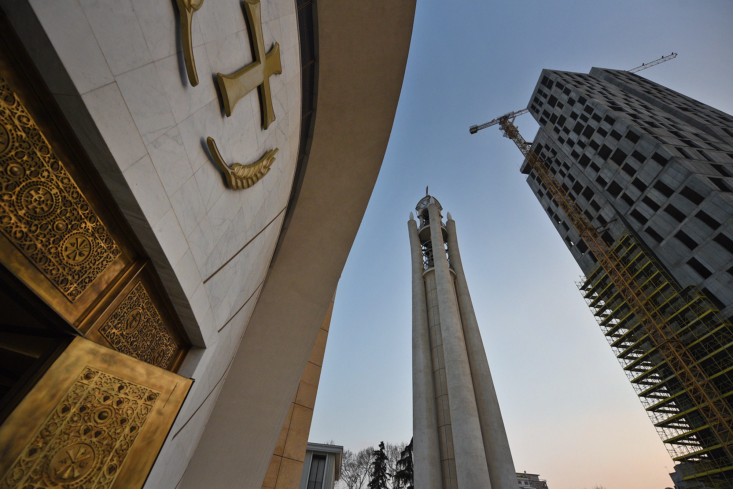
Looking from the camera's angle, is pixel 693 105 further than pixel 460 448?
Yes

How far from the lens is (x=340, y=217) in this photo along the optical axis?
9.21 m

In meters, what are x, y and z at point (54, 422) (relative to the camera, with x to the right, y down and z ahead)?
(-1.94, 1.11, 2.00)

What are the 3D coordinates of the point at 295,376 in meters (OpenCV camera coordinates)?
(-1.78, 3.31, 8.07)

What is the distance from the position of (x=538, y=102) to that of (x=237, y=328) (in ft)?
149

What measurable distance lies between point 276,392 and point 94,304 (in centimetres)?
631

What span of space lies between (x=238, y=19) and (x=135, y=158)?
2008mm

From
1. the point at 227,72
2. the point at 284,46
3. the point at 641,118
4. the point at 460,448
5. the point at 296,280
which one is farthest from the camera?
the point at 641,118

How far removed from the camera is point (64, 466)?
2.01 metres

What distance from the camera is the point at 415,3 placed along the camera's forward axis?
22.9 ft

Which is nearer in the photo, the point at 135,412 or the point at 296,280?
the point at 135,412

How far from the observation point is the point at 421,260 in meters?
28.6

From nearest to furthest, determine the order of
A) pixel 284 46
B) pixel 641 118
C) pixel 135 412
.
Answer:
pixel 135 412 < pixel 284 46 < pixel 641 118

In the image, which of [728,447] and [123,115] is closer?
[123,115]

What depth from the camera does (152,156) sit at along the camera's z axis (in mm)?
2359

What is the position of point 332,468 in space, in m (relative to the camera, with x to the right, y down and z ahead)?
(-1.31, 8.55, 12.28)

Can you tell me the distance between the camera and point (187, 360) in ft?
11.4

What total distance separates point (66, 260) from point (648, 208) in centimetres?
3191

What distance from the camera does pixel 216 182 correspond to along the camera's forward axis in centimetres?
317

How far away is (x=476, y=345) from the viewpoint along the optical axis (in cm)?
2178

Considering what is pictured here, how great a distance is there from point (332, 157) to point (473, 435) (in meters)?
16.2

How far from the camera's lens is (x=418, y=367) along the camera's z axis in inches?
896

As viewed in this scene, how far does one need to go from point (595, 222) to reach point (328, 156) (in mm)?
32602
